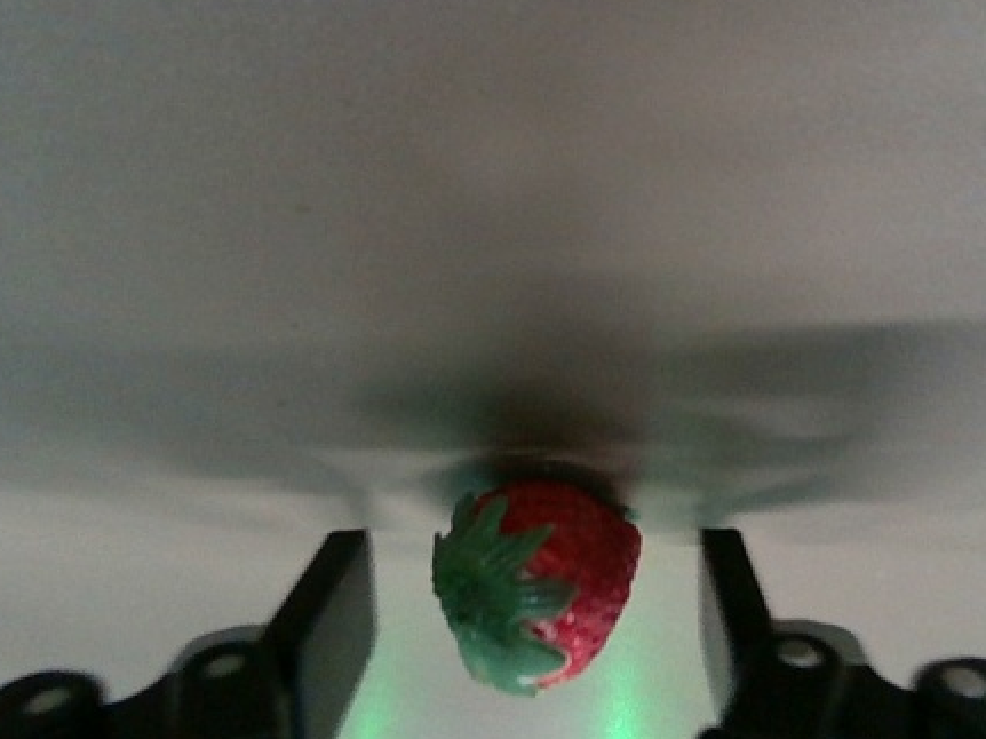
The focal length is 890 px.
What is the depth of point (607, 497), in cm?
15.3
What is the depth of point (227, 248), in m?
0.107
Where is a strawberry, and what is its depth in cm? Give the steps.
Pixel: (534, 561)
Edge pixels: (476, 679), (573, 484)
Size in pixels = sqrt((573 - 476)**2 + (679 - 484)**2) = 218 px
Real size ~ 3.3 cm
Depth = focal length * real size / size in pixels = 890 * 3.3 / 218 = 13.5 cm
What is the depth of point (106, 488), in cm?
16.4
